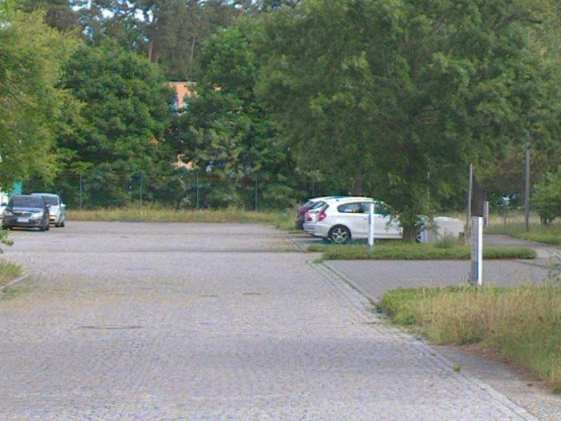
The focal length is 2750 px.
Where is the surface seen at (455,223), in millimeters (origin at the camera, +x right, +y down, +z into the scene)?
(4915, 379, 77391)

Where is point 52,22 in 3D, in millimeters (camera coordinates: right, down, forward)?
(-3971, -3249, 47844)

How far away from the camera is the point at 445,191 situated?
77.1 metres

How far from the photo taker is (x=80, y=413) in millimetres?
19965

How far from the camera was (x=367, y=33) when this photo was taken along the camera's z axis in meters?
75.0

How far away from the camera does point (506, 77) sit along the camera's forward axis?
261 ft

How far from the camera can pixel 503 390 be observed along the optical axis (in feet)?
72.7

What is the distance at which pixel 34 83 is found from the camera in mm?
49304

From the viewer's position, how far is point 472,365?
2589 centimetres

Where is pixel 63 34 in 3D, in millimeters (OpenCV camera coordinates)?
(-3852, -3100, 48897)

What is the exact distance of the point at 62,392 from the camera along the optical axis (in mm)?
21902

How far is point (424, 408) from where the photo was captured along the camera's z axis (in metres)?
20.1
